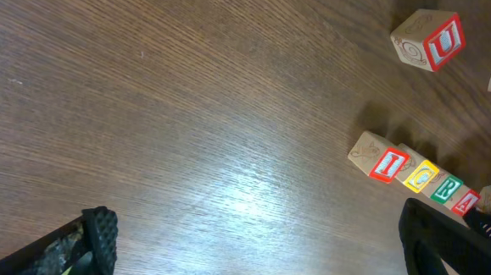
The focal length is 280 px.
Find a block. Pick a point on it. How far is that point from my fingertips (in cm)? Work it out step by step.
Where the fingertips would meet: pixel (247, 220), depth ≈ 9.5 cm
Block: pixel (427, 38), depth ≈ 18.3 cm
Forward = object depth - fingertip depth = 18.3 - 9.5 = 8.8 cm
Right of the fingertips ≈ 12.0 cm
Down from the fingertips ≈ -9.1 cm
Straight-line distance = √(forward² + right² + down²) = √(8.8² + 12.0² + (-9.1)²) = 17.4 cm
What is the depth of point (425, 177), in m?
0.25
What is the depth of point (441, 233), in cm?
7.4
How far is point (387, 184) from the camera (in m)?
0.29
